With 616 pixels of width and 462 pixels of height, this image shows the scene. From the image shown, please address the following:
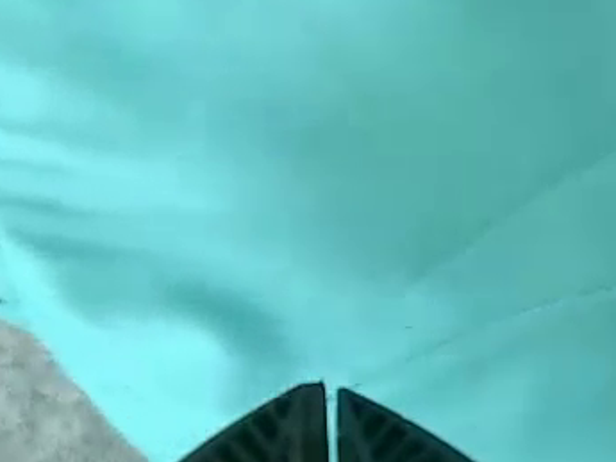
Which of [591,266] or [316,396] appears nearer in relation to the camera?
[316,396]

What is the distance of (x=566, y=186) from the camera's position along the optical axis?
6.33 inches

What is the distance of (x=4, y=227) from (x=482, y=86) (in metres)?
0.106

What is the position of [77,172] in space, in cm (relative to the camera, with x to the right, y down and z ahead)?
(-4.9, -1.2, 17.8)

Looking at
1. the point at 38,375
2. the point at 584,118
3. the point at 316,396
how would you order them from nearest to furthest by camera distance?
1. the point at 316,396
2. the point at 584,118
3. the point at 38,375

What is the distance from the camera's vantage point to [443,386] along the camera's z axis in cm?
16.3

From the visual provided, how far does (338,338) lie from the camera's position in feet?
0.559

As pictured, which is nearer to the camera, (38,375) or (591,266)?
(591,266)

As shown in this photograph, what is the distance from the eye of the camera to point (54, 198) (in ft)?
0.592

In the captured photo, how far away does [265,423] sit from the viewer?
12.0 centimetres

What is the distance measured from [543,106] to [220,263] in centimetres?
7.4

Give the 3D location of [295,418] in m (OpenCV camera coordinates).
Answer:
(-0.002, 0.028, 0.121)

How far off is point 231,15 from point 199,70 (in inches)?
0.52

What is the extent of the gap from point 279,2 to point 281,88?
0.057 ft

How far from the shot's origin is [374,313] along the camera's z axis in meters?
0.169

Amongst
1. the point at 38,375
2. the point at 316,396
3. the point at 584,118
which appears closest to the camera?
the point at 316,396

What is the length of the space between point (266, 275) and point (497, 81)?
62 millimetres

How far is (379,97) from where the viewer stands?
16.6 centimetres

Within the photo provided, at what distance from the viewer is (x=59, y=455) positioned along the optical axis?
0.184 meters

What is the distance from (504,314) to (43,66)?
0.363ft

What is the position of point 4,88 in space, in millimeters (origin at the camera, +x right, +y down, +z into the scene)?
(-64, -30, 180)

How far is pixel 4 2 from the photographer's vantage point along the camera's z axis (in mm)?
181

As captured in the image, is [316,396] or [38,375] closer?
[316,396]
